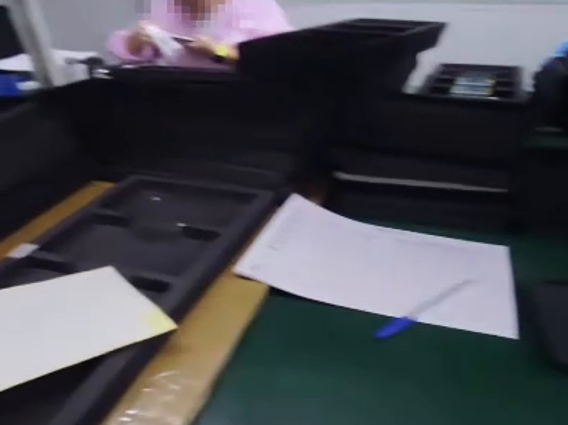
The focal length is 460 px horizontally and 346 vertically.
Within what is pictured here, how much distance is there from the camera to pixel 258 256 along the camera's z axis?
0.522 m

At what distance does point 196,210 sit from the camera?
23.43 inches

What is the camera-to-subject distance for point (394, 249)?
22.20 inches

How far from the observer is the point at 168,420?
324mm

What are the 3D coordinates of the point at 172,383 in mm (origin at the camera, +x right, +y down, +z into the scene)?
(-94, 190, 355)

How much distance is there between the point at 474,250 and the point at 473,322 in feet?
0.508

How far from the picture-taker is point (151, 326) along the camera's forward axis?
1.225ft

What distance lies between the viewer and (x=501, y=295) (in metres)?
0.505

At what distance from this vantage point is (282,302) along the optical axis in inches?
18.63

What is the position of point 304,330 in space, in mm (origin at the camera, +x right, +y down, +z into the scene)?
(19, 157, 440)

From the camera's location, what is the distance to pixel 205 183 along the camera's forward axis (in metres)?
0.665

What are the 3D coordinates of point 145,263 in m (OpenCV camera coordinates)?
(-0.150, 0.075, 0.485)

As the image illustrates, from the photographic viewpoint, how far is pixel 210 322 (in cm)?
42.3

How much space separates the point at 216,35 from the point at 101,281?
1255 millimetres

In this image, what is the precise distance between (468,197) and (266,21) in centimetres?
116.8

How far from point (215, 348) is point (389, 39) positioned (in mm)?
849
